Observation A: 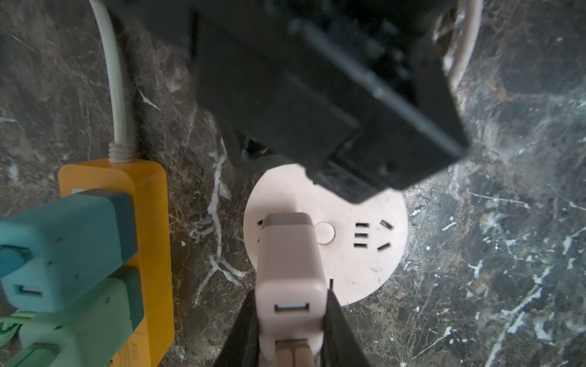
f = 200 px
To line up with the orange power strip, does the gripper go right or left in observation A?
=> Left
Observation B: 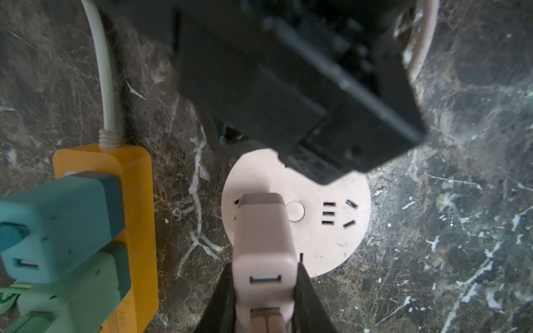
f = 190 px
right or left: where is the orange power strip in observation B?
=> Left
